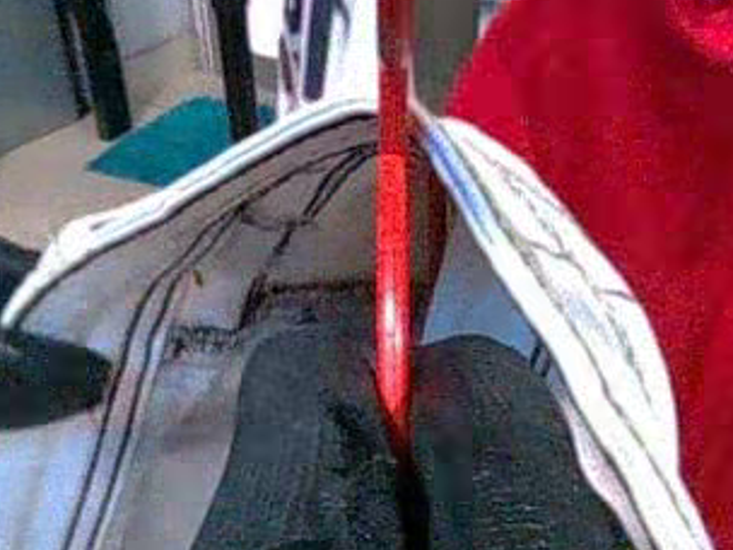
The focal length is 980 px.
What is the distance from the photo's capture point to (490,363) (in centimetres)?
8.7

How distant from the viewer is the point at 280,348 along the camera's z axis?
0.289 ft

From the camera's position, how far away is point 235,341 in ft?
0.529

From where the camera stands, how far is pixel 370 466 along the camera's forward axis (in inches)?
2.72

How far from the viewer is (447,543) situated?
0.066 meters

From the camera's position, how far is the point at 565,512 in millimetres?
66

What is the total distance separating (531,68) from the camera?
1.387 ft
